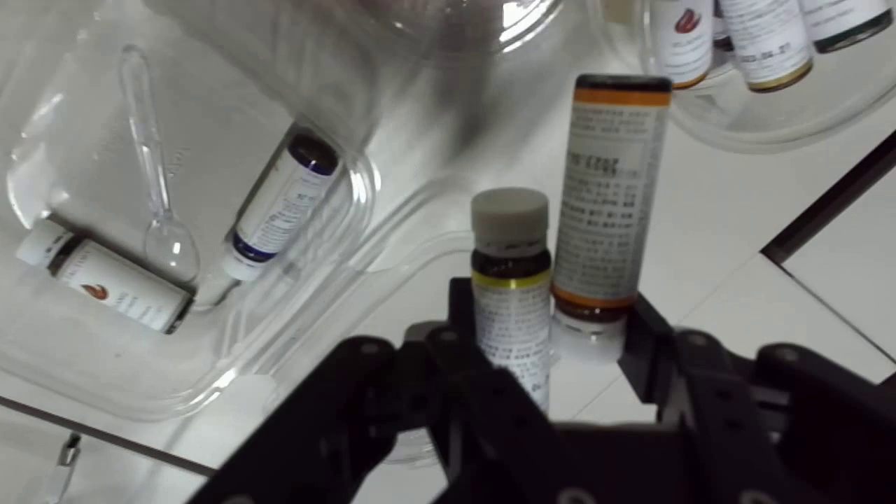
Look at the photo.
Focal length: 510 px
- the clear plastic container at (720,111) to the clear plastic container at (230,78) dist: 22.0 cm
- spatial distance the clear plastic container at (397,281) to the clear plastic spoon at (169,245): 12.1 cm
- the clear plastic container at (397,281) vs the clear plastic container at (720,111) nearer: the clear plastic container at (720,111)
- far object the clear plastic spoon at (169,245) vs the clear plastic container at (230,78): the clear plastic spoon
